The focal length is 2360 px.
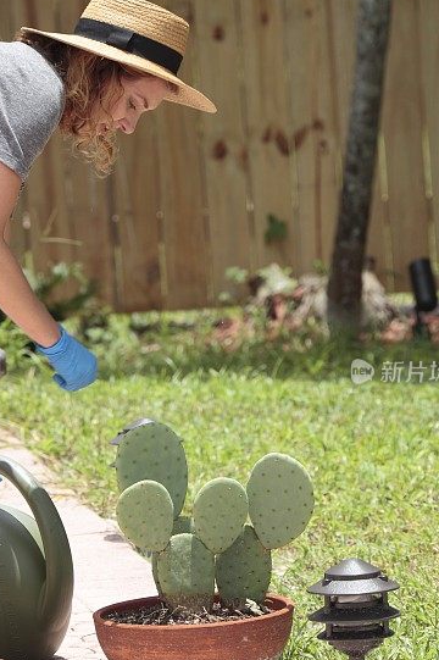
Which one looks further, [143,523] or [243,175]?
[243,175]

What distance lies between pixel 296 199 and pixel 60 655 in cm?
703

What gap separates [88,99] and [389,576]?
5.89 ft

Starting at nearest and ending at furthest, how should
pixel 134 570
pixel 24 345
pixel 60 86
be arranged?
pixel 60 86, pixel 134 570, pixel 24 345

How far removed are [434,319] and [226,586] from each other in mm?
7190

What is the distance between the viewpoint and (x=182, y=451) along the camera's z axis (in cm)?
555

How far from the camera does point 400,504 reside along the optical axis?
7.35 metres

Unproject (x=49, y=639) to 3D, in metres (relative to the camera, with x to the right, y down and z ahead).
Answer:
(-0.40, 0.73, 5.54)

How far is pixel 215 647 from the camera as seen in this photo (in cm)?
502

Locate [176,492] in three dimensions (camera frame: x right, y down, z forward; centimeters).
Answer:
(-10, 38, 546)

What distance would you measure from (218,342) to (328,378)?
5.53 feet

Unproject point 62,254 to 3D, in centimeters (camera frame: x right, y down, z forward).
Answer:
(-83, -40, 1247)

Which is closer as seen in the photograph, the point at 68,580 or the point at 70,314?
the point at 68,580

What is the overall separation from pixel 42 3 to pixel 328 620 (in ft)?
26.5

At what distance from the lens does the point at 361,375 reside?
34.7 ft

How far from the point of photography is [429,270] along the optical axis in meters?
11.9

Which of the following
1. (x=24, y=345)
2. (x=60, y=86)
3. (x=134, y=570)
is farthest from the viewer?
(x=24, y=345)

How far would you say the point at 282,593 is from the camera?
6177mm

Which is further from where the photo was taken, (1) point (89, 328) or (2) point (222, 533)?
(1) point (89, 328)

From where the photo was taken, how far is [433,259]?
503 inches

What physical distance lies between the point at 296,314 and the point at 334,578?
7.56 meters

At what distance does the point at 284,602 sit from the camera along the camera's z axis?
17.3ft

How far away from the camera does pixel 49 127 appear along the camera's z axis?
497cm
